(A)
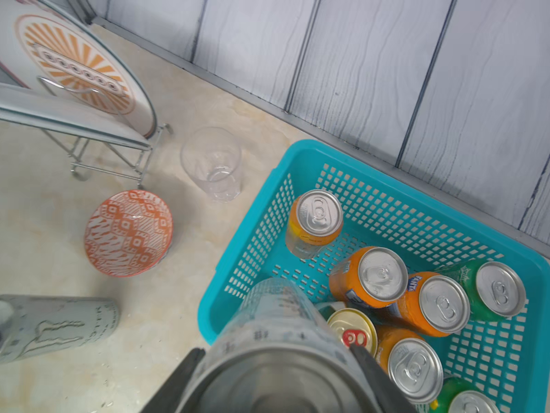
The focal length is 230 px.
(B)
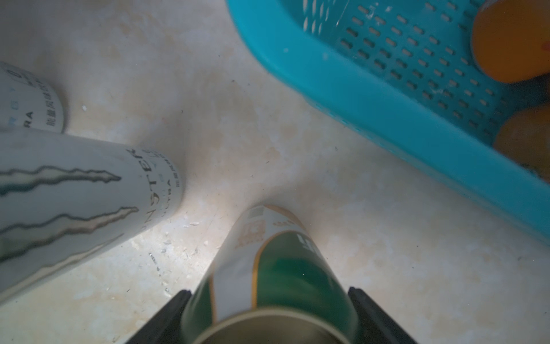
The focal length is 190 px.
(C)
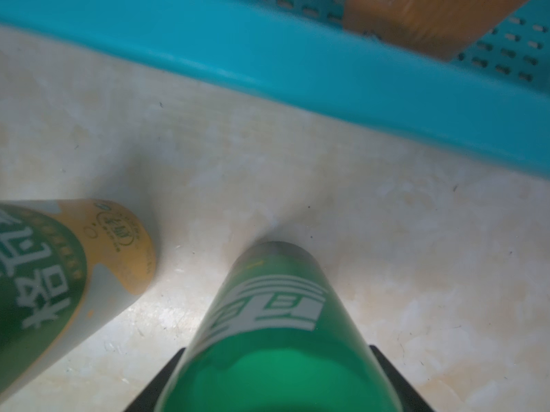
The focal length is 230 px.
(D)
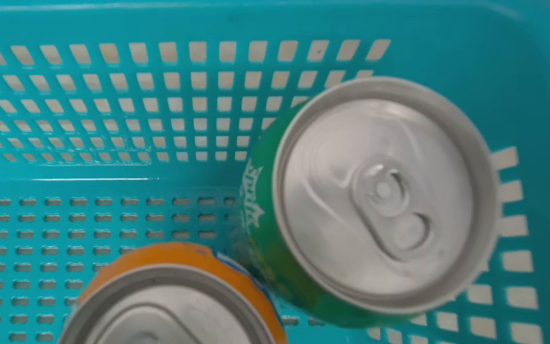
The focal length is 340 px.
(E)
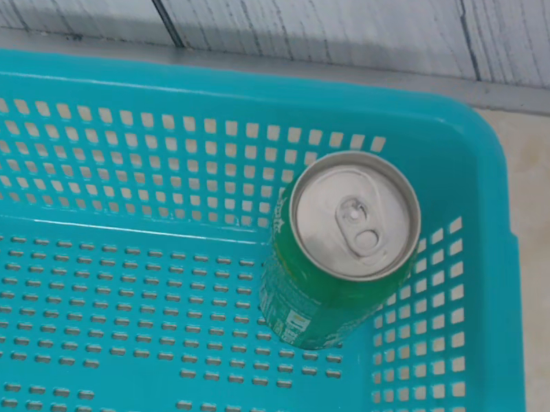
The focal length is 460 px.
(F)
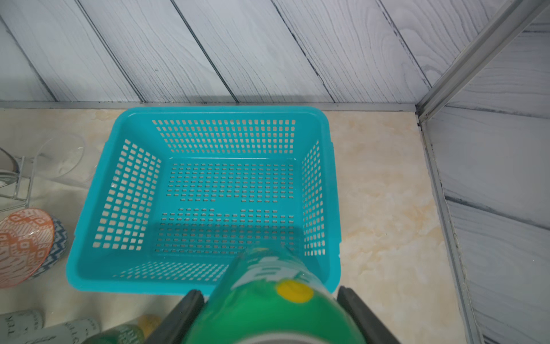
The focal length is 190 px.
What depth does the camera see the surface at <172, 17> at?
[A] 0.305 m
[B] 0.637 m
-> [A] 0.305 m
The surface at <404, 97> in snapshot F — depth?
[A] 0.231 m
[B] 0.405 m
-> [B] 0.405 m
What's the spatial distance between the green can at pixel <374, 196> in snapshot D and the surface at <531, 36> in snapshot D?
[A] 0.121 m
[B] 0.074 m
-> [B] 0.074 m
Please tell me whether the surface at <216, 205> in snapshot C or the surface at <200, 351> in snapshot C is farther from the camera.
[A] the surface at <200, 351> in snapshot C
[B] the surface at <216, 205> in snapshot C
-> [B] the surface at <216, 205> in snapshot C
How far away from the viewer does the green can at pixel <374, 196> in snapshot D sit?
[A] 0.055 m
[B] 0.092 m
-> [B] 0.092 m
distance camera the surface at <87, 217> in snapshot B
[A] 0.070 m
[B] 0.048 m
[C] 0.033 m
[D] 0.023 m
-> [A] 0.070 m
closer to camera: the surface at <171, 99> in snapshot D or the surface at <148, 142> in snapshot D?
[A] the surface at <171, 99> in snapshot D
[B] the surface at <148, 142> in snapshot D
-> [A] the surface at <171, 99> in snapshot D
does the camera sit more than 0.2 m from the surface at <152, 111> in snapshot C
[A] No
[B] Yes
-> [A] No
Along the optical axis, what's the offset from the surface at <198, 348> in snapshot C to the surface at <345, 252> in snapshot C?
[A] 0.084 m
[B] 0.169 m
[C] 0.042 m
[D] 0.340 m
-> [A] 0.084 m
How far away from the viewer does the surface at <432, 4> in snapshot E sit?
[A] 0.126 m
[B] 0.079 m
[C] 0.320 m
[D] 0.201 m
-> [C] 0.320 m
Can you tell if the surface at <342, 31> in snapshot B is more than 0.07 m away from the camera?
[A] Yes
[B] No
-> [A] Yes
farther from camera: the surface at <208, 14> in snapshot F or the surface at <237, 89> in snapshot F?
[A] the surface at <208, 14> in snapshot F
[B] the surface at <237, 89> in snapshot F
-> [B] the surface at <237, 89> in snapshot F
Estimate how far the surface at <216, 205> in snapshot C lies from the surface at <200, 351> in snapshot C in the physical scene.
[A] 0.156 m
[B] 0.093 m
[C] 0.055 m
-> [B] 0.093 m
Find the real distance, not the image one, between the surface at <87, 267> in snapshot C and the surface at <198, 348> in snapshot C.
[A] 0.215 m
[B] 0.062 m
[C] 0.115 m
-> [B] 0.062 m
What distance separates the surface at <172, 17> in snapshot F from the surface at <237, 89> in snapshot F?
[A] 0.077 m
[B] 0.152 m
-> [B] 0.152 m
